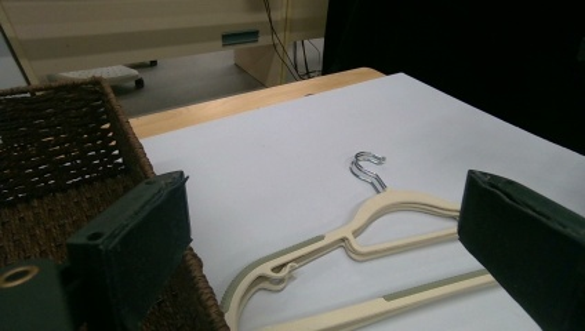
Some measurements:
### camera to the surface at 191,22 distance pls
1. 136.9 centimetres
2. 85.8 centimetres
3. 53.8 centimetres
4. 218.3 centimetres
1.

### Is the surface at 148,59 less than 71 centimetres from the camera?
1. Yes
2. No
2.

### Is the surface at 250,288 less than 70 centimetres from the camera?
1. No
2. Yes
2.

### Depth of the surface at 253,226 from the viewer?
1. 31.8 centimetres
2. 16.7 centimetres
1.

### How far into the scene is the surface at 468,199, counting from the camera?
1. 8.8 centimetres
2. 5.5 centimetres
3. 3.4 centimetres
1.

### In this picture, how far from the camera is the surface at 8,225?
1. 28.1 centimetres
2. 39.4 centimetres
1.

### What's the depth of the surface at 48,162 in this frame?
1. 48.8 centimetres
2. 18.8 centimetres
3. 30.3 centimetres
3.

